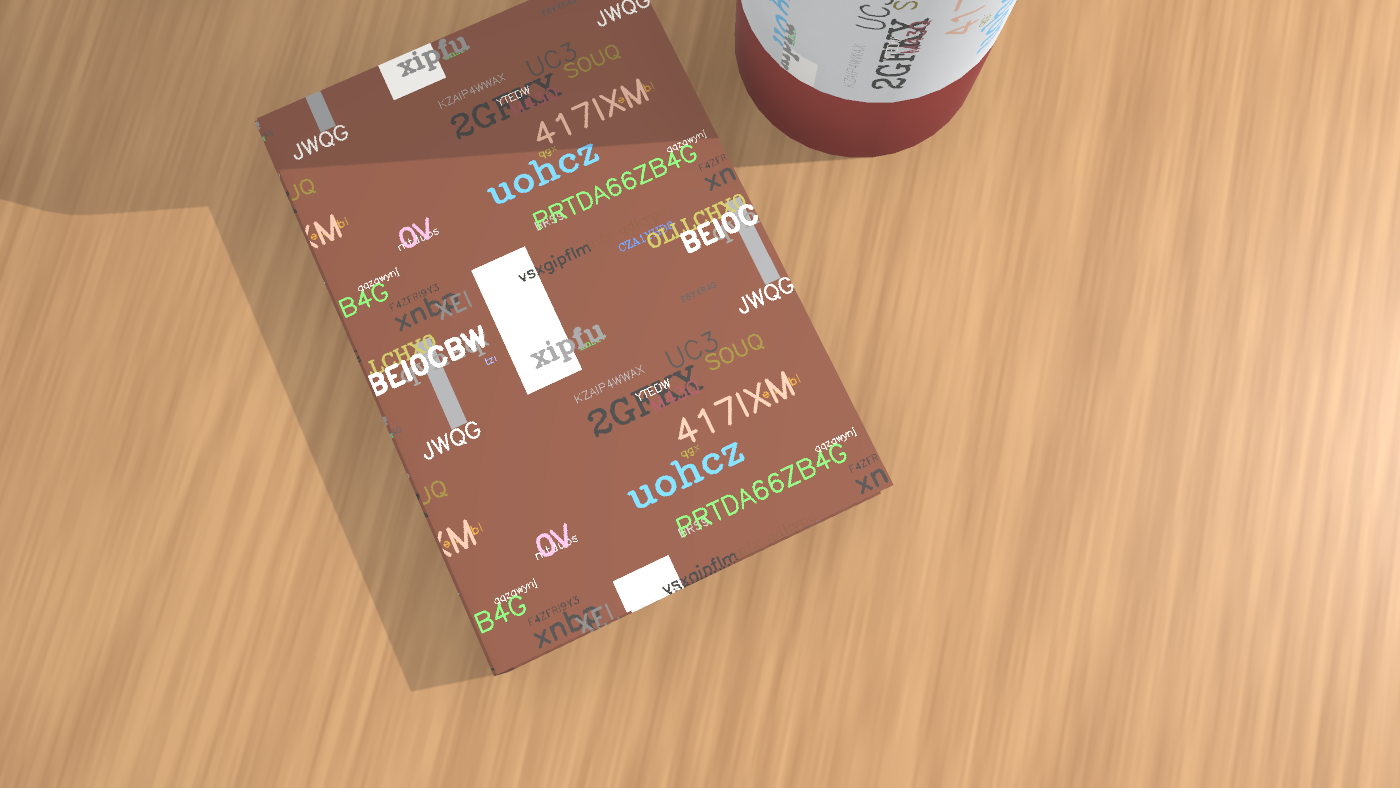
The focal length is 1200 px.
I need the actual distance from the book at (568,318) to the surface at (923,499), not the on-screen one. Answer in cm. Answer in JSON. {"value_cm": 11.4}
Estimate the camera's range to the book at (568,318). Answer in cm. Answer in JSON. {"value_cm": 33.1}
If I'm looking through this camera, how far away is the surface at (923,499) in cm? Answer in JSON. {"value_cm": 34.6}
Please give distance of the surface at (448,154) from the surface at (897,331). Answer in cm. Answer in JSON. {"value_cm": 13.9}
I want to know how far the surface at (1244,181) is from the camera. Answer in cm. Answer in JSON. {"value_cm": 36.3}
